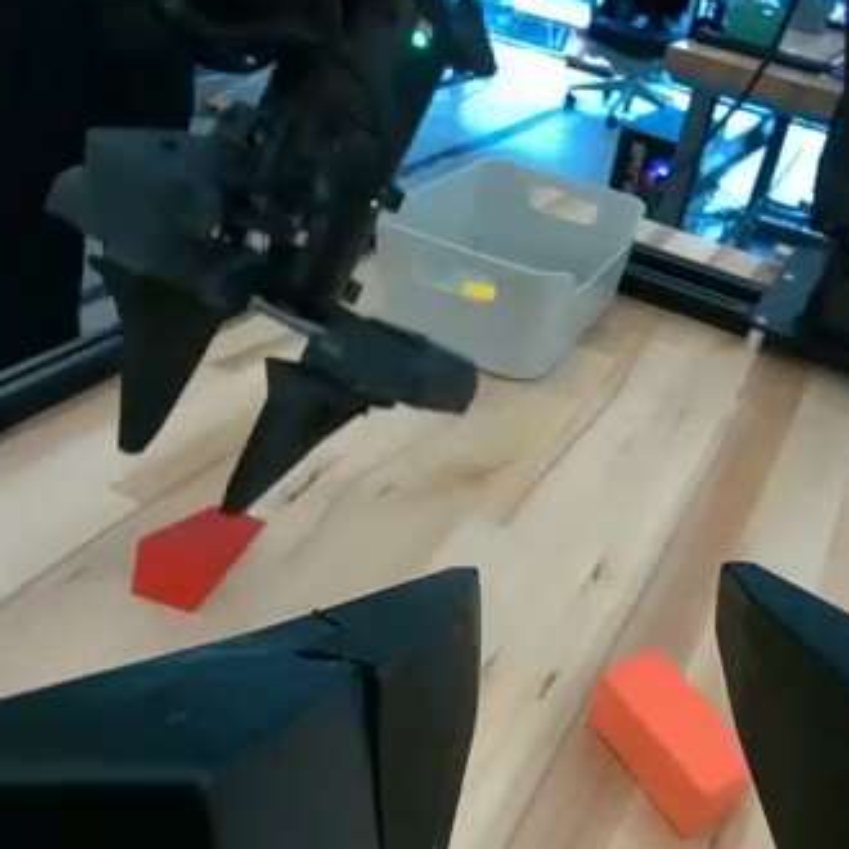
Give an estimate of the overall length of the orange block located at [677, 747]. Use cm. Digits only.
6.5
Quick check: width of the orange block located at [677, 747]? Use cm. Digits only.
3.8
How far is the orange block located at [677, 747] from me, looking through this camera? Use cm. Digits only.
30.5
